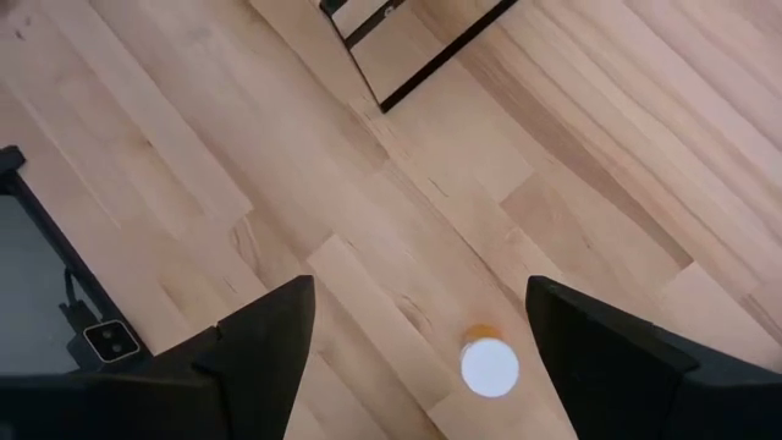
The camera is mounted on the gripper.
Prompt: What's the depth to the white cap in centimetres? Answer in a sentence.
Response: The distance between the lens and the white cap is 31.0 cm.

Prompt: Must the jaws be moved left so they line up with the white cap? Reply YES or NO.
Response: NO

Prompt: What is the vertical displacement of the white cap from the gripper axis in the gripper frame in centimetres? Answer in a sentence.
Response: Viewed through the wrist-mounted camera, the white cap is displaced vertically from the gripper's boresight by 15.4 cm down.

